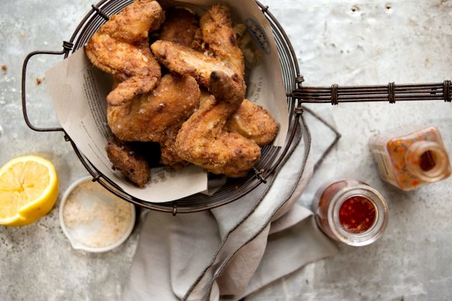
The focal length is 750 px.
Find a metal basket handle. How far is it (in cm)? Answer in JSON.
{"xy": [371, 94], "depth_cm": 70.5}
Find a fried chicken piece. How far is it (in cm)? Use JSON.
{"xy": [213, 133], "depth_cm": 71.7}
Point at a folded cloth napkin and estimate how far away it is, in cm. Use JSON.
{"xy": [231, 241], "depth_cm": 76.6}
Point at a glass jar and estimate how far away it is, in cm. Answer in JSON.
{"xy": [411, 156], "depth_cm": 74.2}
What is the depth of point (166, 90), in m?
0.709
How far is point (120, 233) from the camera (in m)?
0.813
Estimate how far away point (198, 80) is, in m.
0.701
